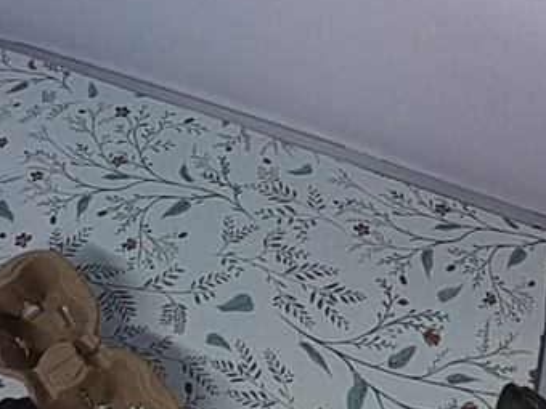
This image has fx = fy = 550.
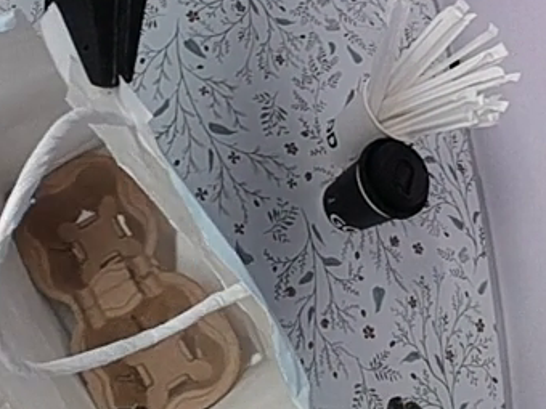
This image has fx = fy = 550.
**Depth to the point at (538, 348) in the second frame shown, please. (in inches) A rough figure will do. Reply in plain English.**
It's 27in away.

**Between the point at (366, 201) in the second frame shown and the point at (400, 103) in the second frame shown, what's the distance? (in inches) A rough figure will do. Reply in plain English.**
Around 5in.

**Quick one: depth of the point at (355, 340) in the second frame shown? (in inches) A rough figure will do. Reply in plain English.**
I'd estimate 24in.

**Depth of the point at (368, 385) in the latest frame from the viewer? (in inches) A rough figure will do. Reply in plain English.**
23in, roughly.

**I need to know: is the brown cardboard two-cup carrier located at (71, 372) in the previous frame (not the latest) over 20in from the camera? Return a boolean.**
false

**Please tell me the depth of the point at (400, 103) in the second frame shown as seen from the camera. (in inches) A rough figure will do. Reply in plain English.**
Close to 24in.

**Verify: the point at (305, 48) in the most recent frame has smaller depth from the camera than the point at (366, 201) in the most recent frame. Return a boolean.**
false

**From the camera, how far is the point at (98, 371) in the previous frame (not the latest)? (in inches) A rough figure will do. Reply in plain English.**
Depth: 15in.

